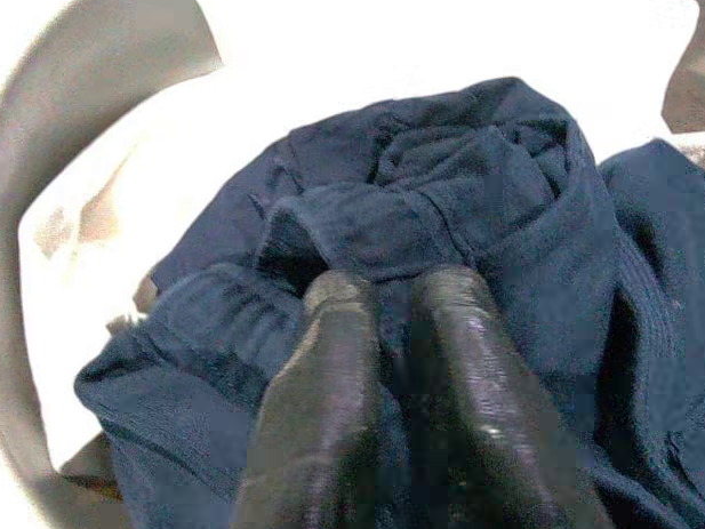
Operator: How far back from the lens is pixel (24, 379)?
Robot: 14.5 centimetres from the camera.
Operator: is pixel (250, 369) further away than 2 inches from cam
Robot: yes
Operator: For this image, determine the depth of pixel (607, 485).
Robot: Close to 8.3 centimetres.
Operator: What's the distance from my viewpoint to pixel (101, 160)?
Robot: About 19.8 centimetres from the camera.
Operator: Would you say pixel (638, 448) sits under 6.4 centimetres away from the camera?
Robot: no
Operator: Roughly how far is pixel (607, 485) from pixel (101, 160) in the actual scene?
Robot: Roughly 21.0 centimetres in a straight line.
